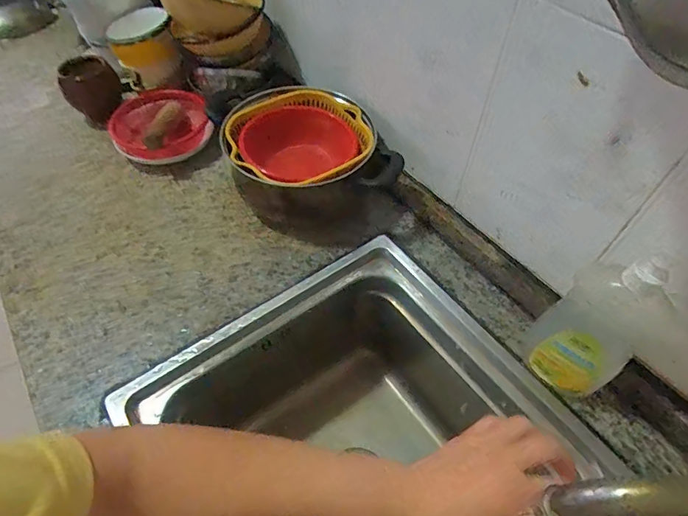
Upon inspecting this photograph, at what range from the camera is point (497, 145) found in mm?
538

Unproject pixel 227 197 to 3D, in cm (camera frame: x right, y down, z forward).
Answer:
(-20.8, -10.9, 76.0)

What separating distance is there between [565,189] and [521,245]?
0.389 ft

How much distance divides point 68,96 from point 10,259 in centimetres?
51.5

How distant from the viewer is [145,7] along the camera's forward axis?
872mm

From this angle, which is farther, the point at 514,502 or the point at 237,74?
the point at 237,74

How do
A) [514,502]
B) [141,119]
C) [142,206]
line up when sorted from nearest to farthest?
[514,502] → [142,206] → [141,119]

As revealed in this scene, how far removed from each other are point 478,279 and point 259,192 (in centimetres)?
35.1

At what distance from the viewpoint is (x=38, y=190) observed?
2.546ft

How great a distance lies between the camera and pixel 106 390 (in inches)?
21.03

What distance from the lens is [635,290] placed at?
1.262 feet

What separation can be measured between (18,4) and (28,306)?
2.525 ft

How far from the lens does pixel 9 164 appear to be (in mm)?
857

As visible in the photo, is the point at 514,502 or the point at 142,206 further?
the point at 142,206

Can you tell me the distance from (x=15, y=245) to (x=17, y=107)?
0.520 meters

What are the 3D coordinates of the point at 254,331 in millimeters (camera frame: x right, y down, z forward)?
(-123, 101, 585)

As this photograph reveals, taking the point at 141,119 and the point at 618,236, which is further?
the point at 141,119

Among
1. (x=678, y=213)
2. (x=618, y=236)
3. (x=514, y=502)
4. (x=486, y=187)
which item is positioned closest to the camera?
(x=514, y=502)

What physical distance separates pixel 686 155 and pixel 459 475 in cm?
32.6

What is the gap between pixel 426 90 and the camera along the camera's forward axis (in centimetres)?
58.0

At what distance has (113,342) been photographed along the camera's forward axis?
0.579 m

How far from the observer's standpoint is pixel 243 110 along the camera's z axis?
693 mm

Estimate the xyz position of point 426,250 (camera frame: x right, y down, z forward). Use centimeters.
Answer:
(13.1, -1.2, 67.2)
